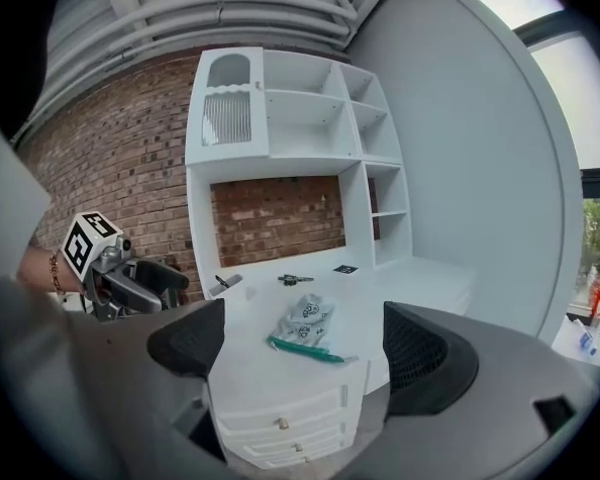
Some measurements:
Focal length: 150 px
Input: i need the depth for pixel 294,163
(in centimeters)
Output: 59 cm.
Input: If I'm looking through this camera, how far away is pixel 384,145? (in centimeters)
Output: Close to 72 cm.
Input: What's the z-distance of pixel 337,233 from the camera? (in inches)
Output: About 38 in.
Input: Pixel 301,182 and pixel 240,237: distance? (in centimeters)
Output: My estimate is 47 cm.
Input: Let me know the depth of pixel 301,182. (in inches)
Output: About 34 in.
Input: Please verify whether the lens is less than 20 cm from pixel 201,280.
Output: no
